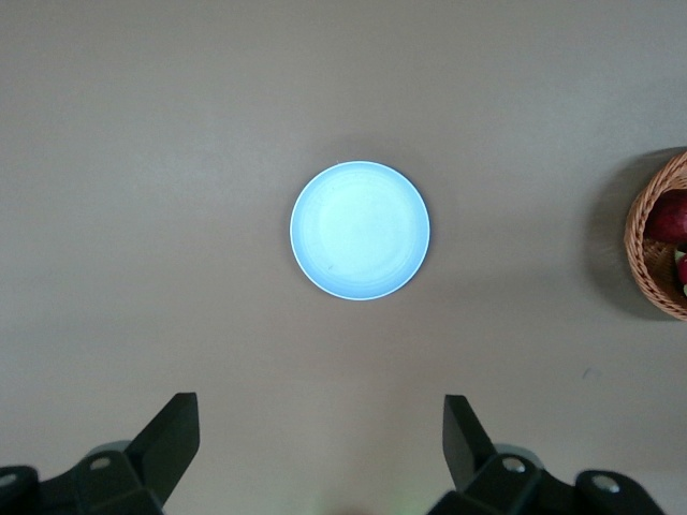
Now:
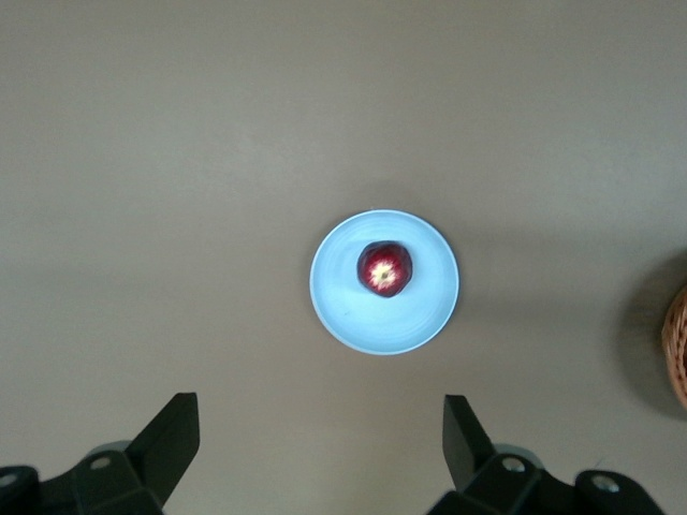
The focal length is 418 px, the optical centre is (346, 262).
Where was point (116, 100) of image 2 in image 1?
[82, 97]
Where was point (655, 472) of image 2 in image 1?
[636, 372]
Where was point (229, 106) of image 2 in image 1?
[190, 87]
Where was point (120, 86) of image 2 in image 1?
[84, 83]
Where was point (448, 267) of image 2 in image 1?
[417, 208]
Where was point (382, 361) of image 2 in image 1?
[370, 307]
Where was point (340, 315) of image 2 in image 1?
[324, 270]
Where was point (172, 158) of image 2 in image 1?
[144, 145]
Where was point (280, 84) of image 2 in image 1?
[235, 59]
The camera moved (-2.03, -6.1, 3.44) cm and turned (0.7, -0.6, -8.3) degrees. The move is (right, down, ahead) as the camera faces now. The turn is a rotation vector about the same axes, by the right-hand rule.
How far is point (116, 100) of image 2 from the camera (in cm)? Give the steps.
Match in image 1: (82, 97)
Lens distortion: small
Without the rotation = (82, 97) rotated by (-0.7, 0.6, 8.3) degrees = (115, 68)
Parallax in y = 68 - 100 = -32 px
Pixels from centre = 68 - 262 = -194 px
Depth = (focal length * move down - pixels from centre * move ahead) / parallax = (418 * (-6.1) - (-194) * 3.44) / (-32) = (-2549.8 - (-667.36)) / (-32) = -1882.44 / (-32) = 58.8 cm
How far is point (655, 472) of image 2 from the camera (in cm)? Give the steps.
Match in image 1: (636, 372)
Lens distortion: small
Without the rotation = (636, 372) rotated by (-0.7, 0.6, 8.3) degrees = (624, 420)
Parallax in y = 420 - 472 = -52 px
Pixels from centre = 420 - 262 = 158 px
Depth = (focal length * move down - pixels from centre * move ahead) / parallax = (418 * (-6.1) - 158 * 3.44) / (-52) = (-2549.8 - 543.52) / (-52) = -3093.32 / (-52) = 59.5 cm
